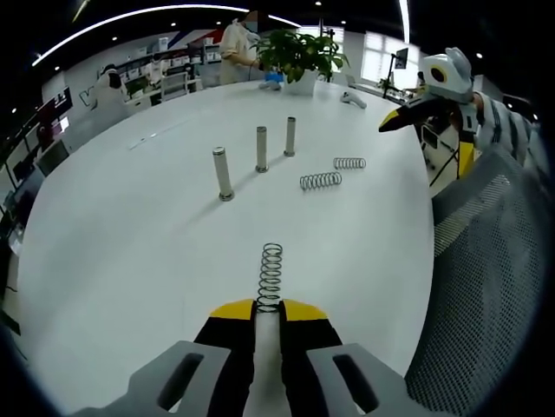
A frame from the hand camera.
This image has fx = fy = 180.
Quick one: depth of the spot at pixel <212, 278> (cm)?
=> 13.4
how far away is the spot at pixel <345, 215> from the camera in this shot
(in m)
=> 0.182
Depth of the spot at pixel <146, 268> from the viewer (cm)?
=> 13.3
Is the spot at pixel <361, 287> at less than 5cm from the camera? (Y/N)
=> N
